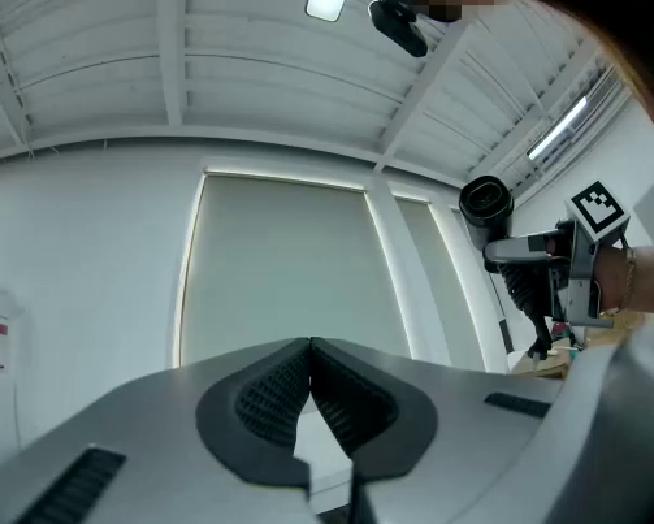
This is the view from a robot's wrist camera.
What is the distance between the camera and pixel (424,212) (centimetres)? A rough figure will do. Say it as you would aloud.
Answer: two hundred thirty-one centimetres
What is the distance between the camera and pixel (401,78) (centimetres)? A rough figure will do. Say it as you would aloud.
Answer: one hundred twenty-two centimetres
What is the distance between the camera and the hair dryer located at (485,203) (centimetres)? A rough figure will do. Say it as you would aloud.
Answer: twenty-one centimetres
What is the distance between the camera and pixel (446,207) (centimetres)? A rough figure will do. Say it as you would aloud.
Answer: two hundred twenty-seven centimetres
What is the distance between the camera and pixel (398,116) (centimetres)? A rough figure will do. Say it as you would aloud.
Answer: one hundred fifty-three centimetres
